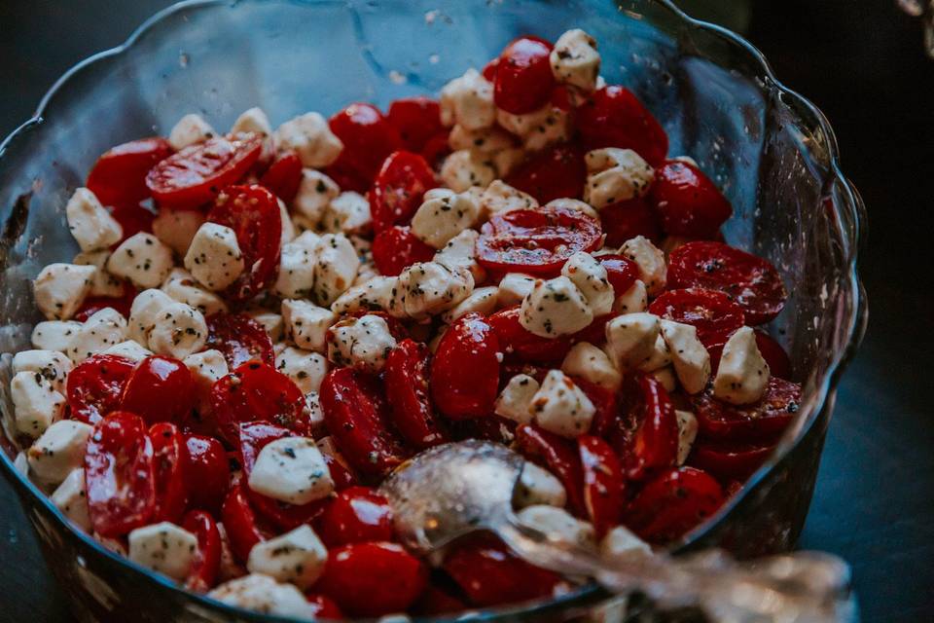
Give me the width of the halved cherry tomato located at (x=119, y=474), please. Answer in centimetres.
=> 1.7
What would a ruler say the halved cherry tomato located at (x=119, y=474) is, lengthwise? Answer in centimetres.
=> 3.0
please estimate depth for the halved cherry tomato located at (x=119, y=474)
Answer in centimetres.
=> 38.1
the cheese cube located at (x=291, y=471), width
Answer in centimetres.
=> 2.0
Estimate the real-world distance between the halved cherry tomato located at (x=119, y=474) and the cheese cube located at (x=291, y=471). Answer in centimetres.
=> 4.3
